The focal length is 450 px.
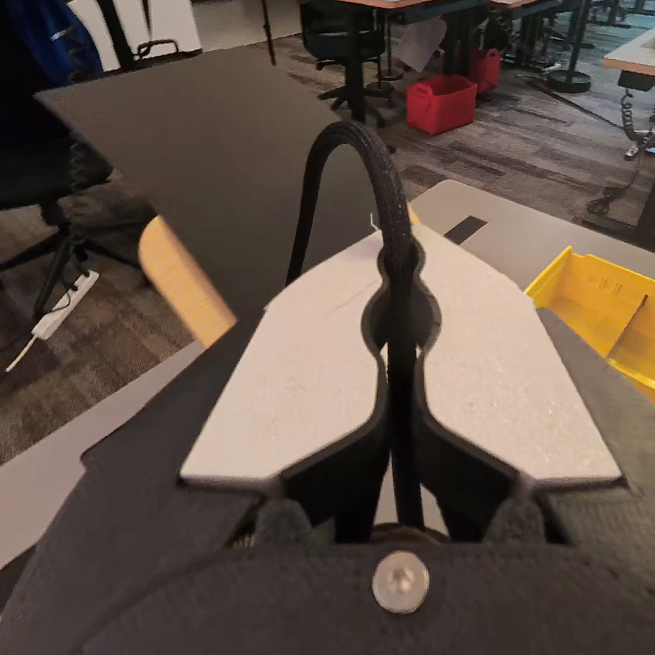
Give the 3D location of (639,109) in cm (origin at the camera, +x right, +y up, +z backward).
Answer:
(243.2, 169.9, -296.1)

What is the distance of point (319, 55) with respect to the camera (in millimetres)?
2772

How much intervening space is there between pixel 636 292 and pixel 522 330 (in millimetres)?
745

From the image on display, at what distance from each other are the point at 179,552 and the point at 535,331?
6.6 centimetres

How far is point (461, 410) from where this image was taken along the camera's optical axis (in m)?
0.072

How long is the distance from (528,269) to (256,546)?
0.886 meters

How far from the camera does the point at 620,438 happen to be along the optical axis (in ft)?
0.211

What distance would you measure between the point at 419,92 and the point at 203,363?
3.168 m

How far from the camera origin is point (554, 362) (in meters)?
0.077

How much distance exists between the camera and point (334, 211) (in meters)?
0.570

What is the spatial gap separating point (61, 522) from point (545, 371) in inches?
2.92

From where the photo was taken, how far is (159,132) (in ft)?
1.764

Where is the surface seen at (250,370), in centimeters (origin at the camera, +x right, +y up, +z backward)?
(-1.2, -0.7, -8.5)

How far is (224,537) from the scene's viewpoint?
64mm

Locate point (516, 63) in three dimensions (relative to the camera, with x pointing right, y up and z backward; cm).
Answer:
(184.9, 258.4, -385.0)

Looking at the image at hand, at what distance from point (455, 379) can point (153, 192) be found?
487 mm

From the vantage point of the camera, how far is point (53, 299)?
200.0 centimetres

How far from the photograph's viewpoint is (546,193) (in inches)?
88.40
